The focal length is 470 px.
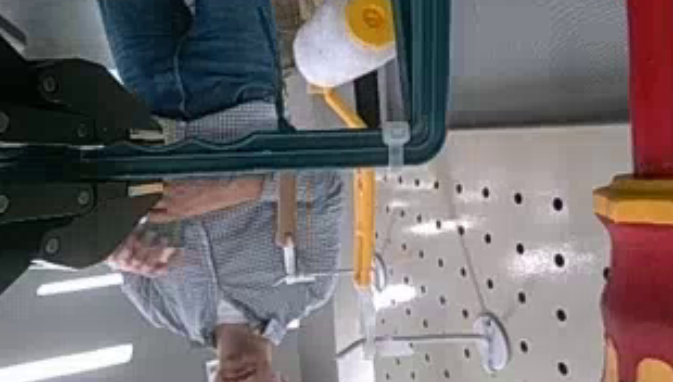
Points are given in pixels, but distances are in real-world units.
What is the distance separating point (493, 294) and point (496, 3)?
0.627 ft

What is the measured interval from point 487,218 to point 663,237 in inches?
8.08

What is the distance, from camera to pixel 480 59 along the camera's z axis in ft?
1.073

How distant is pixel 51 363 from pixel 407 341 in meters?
3.711

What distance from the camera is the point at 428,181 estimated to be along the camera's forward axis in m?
0.356

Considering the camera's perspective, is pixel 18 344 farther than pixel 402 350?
Yes

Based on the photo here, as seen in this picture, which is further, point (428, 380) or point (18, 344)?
point (18, 344)

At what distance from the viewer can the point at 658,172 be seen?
0.303 ft

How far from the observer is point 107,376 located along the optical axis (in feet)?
11.075

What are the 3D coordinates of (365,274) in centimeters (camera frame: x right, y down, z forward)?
(1.7, 4.6, 26.4)

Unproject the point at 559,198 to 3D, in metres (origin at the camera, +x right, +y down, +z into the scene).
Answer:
(0.114, 0.004, 0.238)

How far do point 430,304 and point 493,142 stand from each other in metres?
0.154

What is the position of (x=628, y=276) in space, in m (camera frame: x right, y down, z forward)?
(0.061, 0.018, 0.096)

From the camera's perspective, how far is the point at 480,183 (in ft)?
0.967

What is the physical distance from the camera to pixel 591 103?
0.243 metres

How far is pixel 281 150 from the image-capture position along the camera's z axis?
0.419ft

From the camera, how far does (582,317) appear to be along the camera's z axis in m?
0.229

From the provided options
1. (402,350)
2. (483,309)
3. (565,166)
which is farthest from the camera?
(483,309)

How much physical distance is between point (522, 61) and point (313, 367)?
2.990 meters

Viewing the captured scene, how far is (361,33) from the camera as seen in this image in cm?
20.7

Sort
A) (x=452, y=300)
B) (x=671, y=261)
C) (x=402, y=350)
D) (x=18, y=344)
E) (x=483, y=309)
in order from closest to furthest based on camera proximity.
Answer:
(x=671, y=261) → (x=402, y=350) → (x=483, y=309) → (x=452, y=300) → (x=18, y=344)

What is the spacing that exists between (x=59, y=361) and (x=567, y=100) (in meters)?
3.799

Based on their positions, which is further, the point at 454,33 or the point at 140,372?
the point at 140,372
